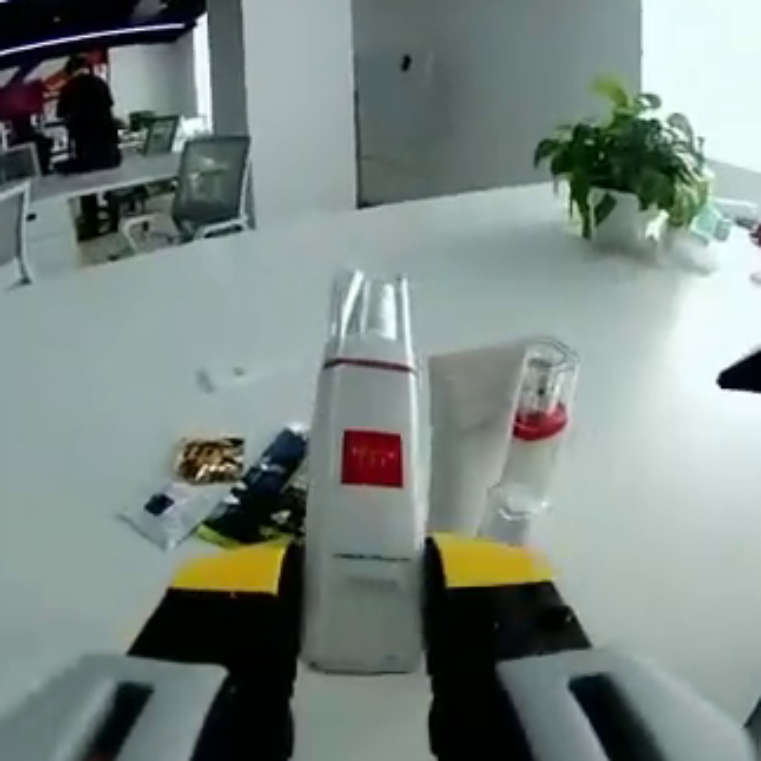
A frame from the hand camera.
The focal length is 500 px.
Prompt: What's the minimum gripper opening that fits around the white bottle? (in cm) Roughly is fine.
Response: 3 centimeters

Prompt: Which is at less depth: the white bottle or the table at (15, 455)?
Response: the white bottle

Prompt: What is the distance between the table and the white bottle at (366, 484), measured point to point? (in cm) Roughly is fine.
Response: 49 centimeters

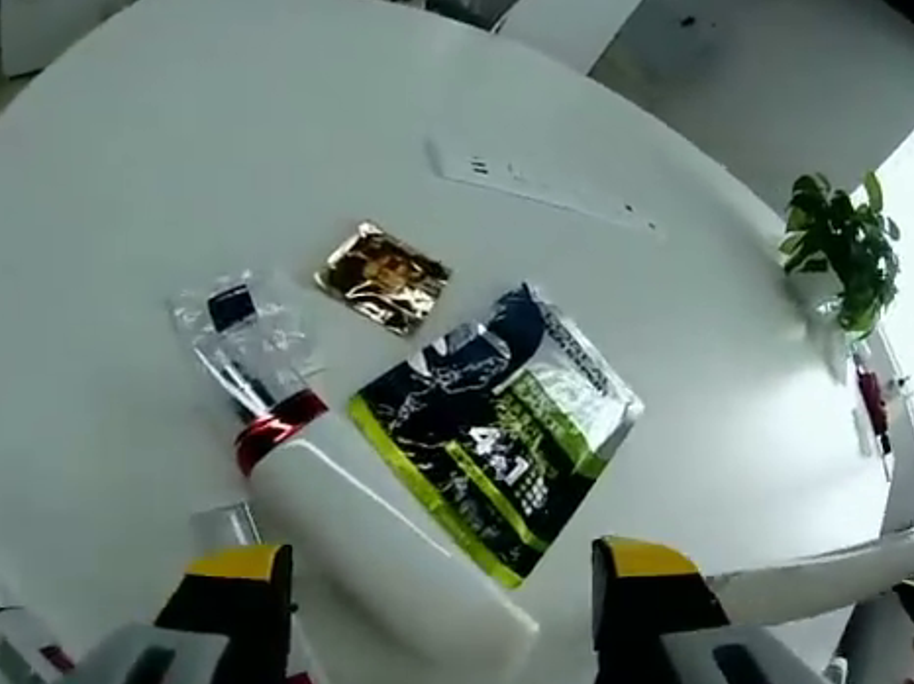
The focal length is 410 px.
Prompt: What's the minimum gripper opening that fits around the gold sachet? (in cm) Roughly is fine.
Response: 6 centimeters

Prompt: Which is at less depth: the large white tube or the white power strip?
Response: the large white tube

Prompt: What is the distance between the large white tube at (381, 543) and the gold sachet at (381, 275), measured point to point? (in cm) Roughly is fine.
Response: 15 centimeters

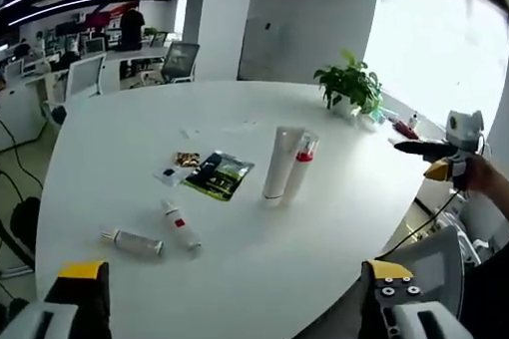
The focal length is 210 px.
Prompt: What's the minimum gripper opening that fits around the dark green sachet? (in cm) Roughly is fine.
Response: 11 centimeters

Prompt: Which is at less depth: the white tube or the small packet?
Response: the white tube

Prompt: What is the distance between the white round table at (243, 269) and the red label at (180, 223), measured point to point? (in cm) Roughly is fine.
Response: 13 centimeters

